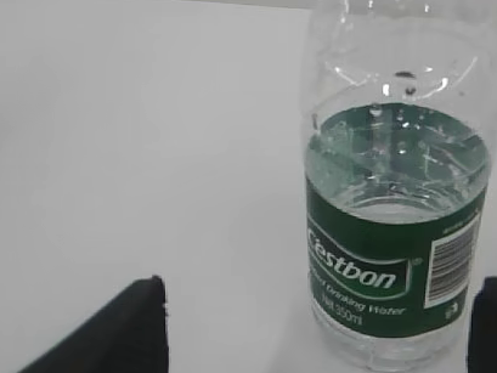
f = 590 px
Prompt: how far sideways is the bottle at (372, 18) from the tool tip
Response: Right by 0.052 meters.

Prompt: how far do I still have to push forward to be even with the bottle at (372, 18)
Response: 0.368 meters.

